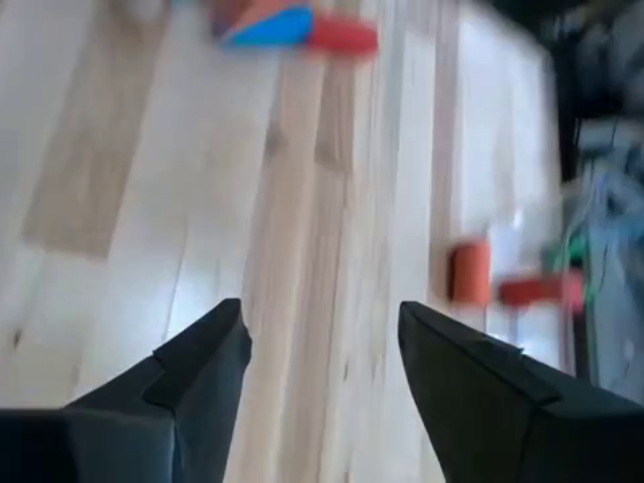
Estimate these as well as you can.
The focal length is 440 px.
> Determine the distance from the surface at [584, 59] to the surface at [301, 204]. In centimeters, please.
49.3
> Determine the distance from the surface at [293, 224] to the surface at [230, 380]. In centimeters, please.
24.2
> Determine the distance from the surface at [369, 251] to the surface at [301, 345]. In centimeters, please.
10.0
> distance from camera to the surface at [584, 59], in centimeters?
59.9
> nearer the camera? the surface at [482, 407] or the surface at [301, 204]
surface at [482, 407]
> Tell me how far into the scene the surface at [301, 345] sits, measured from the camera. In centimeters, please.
30.8
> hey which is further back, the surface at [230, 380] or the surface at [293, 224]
surface at [293, 224]
